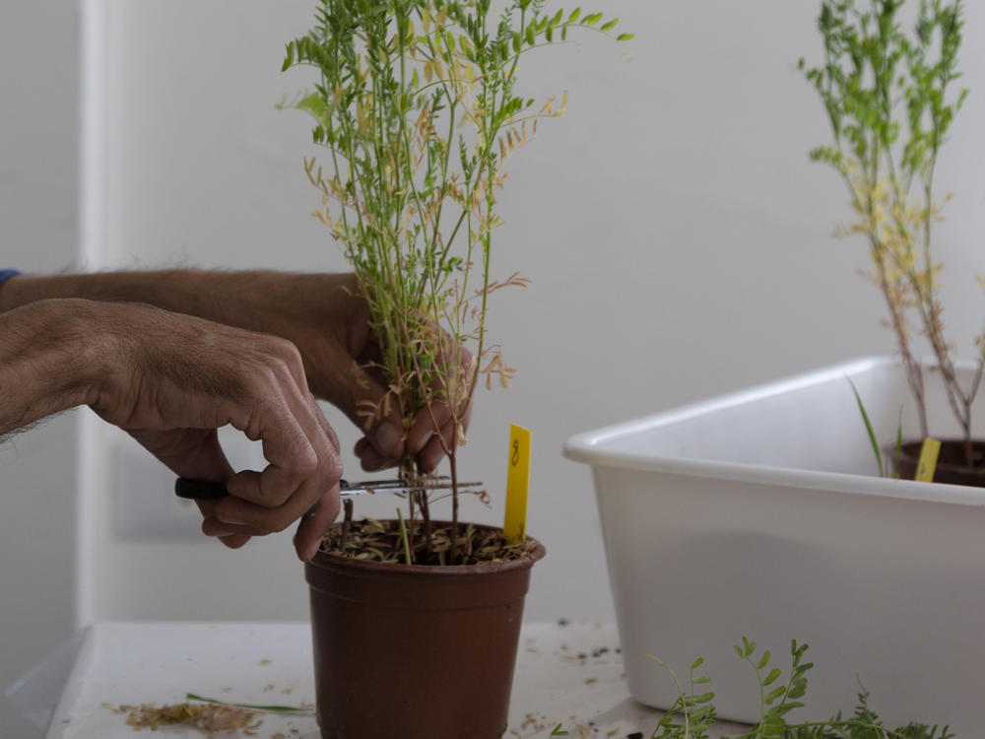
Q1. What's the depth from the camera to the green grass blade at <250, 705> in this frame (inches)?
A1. The green grass blade at <250, 705> sits about 37.1 in away.

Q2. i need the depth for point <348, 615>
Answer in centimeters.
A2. 84.4 cm.

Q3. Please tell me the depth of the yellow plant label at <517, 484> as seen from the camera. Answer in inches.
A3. Roughly 35.5 in from the viewpoint.

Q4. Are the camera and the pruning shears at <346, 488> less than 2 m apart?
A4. Yes.

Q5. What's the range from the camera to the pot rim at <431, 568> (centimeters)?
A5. 82.6 cm or so.

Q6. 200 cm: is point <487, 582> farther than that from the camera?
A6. No.

